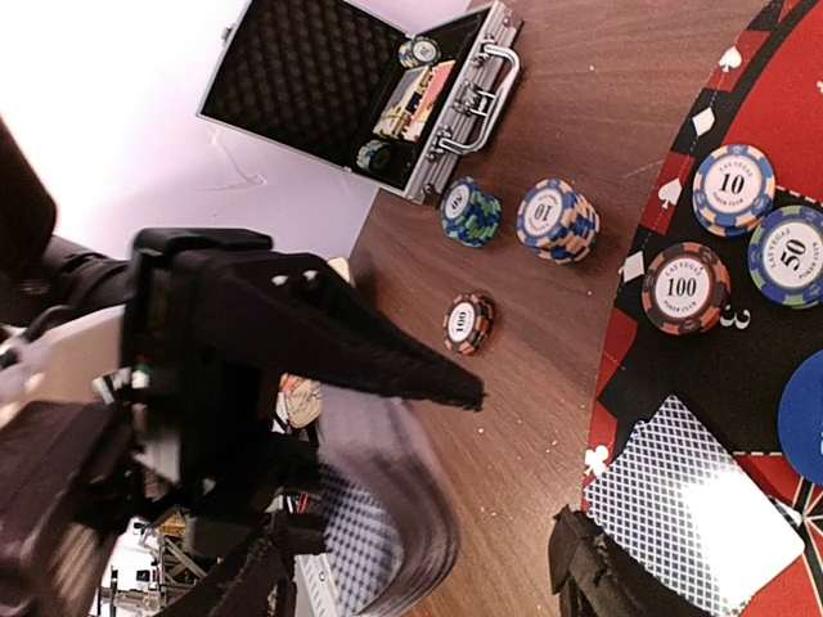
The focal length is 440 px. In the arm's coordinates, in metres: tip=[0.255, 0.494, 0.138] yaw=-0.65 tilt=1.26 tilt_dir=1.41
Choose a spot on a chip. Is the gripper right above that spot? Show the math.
Chip: pixel (787, 243)
Going straight down, the gripper lands at: (425, 538)
Gap right in the picture ≈ 0.091 m
Gap up in the picture ≈ 0.080 m
Picture right, in the arm's axes = (cos(yaw), sin(yaw)) = (cos(-0.65), sin(-0.65)) = (0.796, -0.605)
Picture up, in the arm's axes = (-sin(yaw), cos(yaw)) = (0.605, 0.796)
Move = gap right * picture right + gap up * picture up = 0.091 * (0.796, -0.605) + 0.080 * (0.605, 0.796) = (0.121, 0.009) m
Target = tip + move = (0.255, 0.494) + (0.121, 0.009) = (0.376, 0.503) m
Length of the move = sqrt(0.121^2 + 0.009^2) = 0.121 m
Lined up (within 0.02 m)? 0.121 >= 0.02, so no
